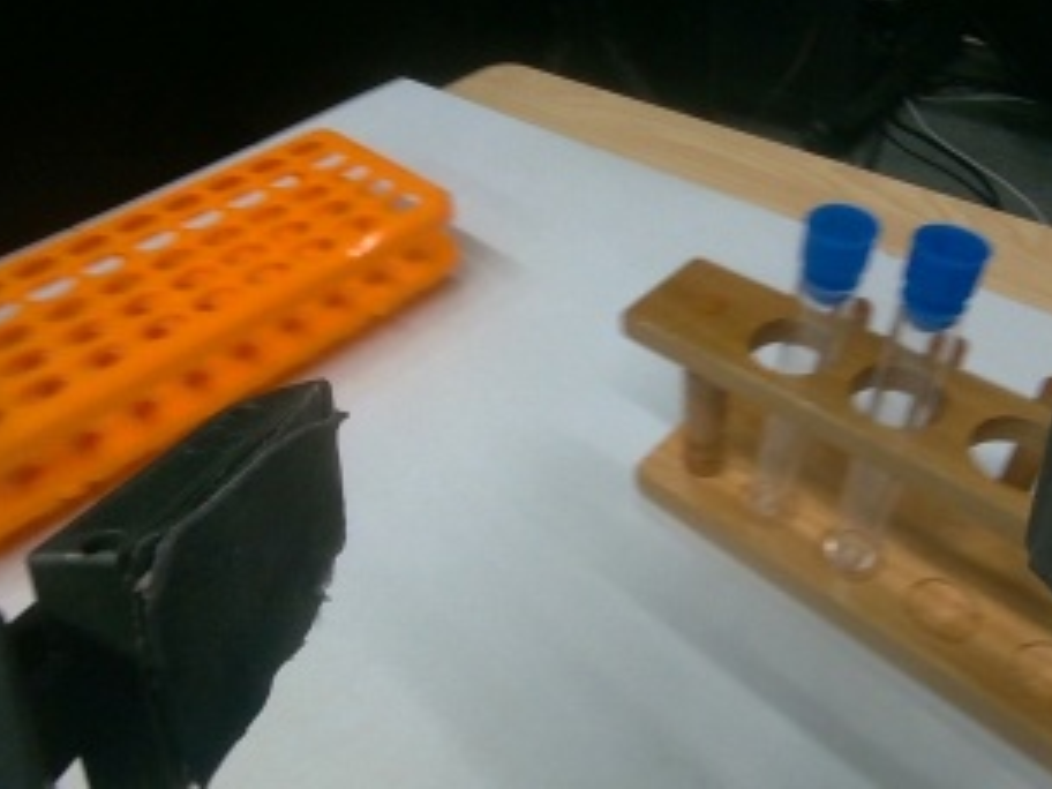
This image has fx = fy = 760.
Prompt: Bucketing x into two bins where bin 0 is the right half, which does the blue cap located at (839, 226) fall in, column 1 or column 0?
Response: column 0

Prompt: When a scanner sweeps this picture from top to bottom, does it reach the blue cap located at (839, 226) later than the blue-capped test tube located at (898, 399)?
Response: no

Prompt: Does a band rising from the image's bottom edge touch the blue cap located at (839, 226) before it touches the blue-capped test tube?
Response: no

